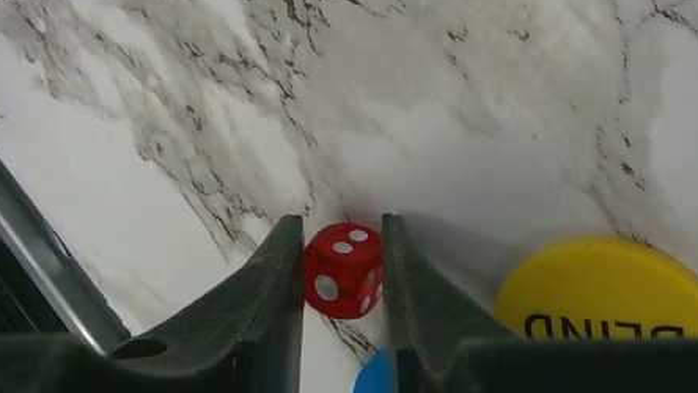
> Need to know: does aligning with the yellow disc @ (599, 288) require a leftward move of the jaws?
No.
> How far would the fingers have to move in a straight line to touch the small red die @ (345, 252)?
0.6 cm.
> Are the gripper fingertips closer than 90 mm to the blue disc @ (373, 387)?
Yes.
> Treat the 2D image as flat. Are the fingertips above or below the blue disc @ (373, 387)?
Above.
